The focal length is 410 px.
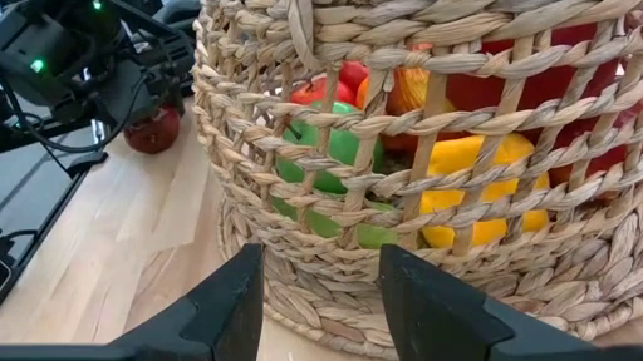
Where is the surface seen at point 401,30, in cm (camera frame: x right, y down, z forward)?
(2.5, -4.8, 13.2)

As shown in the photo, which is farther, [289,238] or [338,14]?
[289,238]

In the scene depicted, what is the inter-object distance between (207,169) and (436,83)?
398 mm

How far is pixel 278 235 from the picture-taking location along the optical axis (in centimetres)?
23.3

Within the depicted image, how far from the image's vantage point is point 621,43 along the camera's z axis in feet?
0.432

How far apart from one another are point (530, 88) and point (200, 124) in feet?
0.581

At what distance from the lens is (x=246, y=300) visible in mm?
78

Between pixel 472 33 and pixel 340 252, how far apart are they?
111 millimetres

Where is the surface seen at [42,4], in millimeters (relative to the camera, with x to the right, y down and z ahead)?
(-251, -159, 349)

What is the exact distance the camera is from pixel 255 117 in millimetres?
206

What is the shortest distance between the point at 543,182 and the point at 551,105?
0.043 m

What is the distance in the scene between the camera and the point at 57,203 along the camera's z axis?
519 millimetres

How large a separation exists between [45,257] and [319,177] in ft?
1.269

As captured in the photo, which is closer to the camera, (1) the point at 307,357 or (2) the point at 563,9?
(2) the point at 563,9

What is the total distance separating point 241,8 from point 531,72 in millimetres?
119

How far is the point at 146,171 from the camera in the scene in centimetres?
53.4

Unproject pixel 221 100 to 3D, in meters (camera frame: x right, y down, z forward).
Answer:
(-0.054, -0.043, 0.218)

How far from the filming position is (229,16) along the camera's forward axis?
0.619ft

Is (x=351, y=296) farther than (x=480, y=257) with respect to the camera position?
Yes

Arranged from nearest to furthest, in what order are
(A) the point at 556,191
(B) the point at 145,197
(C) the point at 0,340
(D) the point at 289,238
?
(A) the point at 556,191
(D) the point at 289,238
(C) the point at 0,340
(B) the point at 145,197

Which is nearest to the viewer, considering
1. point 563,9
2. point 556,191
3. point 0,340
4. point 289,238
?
point 563,9

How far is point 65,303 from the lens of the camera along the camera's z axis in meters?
0.350

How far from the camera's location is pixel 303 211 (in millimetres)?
193
